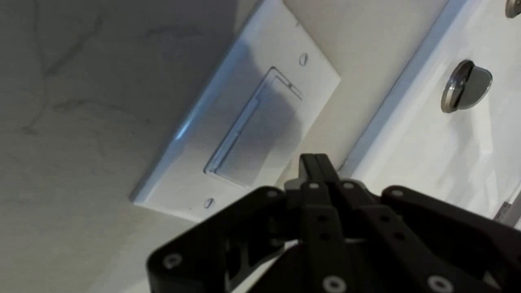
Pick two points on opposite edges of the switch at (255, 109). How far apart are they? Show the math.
Actual span ≈ 12.2 cm
Opposite edges: (184, 218), (307, 33)
Apparent span = √((307 - 184)² + (218 - 33)²) = 222 px
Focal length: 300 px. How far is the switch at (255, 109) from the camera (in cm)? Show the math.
Depth = focal length × actual span / apparent span = 300 × 12.2 / 222 = 16.5 cm
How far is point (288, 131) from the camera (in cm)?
18.3
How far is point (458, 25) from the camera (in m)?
0.25
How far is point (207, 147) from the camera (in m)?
0.15
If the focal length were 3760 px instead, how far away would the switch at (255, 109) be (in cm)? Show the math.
Depth = focal length × actual span / apparent span = 3760 × 12.2 / 222 = 206.6 cm
